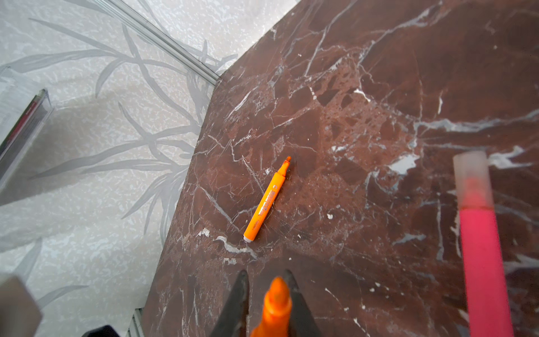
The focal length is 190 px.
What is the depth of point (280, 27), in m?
0.428
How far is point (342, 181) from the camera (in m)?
0.197
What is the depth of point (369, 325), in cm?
14.3
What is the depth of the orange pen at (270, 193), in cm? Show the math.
Physical size ≈ 12.3 cm
Endpoints: (246, 241), (290, 156)
Apparent size = √((290 − 246)² + (241 − 156)²) = 96 px
Distance = focal length × physical size ÷ apparent size = 190 × 12.3 ÷ 96 = 24.3 cm
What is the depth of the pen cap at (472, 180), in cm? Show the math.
Physical size ≈ 3.5 cm
Endpoints: (468, 152), (476, 208)
Apparent size = √((476 − 468)² + (208 − 152)²) = 57 px
Distance = focal length × physical size ÷ apparent size = 190 × 3.5 ÷ 57 = 11.7 cm
